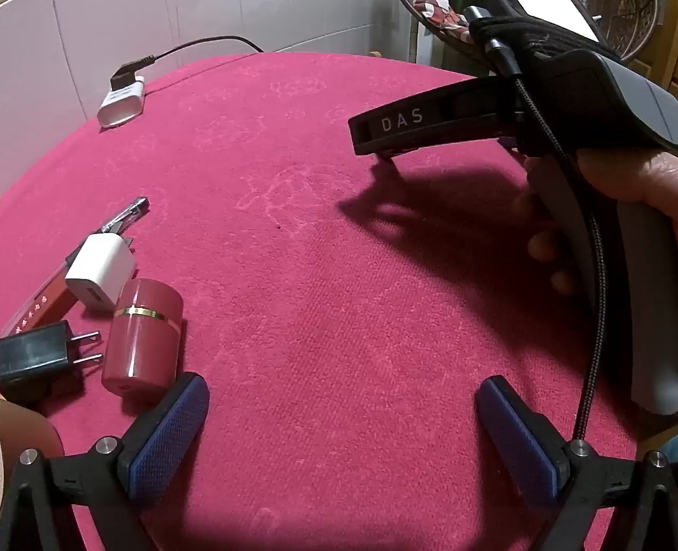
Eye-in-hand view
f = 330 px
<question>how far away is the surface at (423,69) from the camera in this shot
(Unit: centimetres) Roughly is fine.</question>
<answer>34cm.</answer>
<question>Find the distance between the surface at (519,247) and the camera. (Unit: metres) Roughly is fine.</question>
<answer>0.15m.</answer>
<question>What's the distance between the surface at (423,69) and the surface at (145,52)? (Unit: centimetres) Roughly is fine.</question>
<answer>41cm.</answer>
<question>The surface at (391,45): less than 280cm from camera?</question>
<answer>Yes.</answer>
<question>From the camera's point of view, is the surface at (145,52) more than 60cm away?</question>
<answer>No.</answer>
